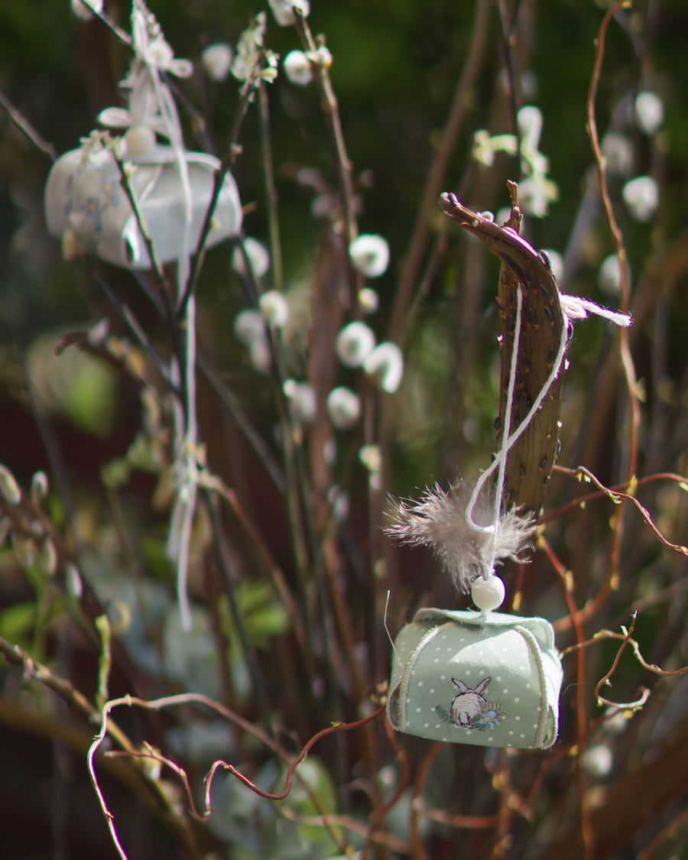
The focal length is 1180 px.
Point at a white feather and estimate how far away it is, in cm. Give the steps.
Position in the image: (459, 532)
Endpoints: (387, 514), (527, 544)
Apparent size = √((527 − 387)² + (544 − 514)²) = 143 px
True size ≈ 5.2 cm
Depth = focal length × true size ÷ apparent size = 1180 × 5.2 ÷ 143 = 42.9 cm
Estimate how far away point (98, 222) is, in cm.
49.3
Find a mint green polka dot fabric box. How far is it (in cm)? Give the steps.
Position in the image: (476, 679)
Endpoints: (392, 669), (559, 689)
Apparent size = √((559 − 392)² + (689 − 669)²) = 168 px
True size ≈ 6.0 cm
Depth = focal length × true size ÷ apparent size = 1180 × 6.0 ÷ 168 = 42.1 cm
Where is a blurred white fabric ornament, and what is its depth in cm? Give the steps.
Position in the image: (155, 197)
Endpoints: (45, 200), (239, 206)
Apparent size = √((239 − 45)² + (206 − 200)²) = 194 px
True size ≈ 8.3 cm
Depth = focal length × true size ÷ apparent size = 1180 × 8.3 ÷ 194 = 50.5 cm
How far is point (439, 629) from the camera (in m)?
0.43
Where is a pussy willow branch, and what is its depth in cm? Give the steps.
Position in the image: (337, 150)
Endpoints: (298, 8), (358, 313)
Apparent size = √((358 − 298)² + (313 − 8)²) = 311 px
True size ≈ 13.1 cm
Depth = focal length × true size ÷ apparent size = 1180 × 13.1 ÷ 311 = 49.7 cm
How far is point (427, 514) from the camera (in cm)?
42.9
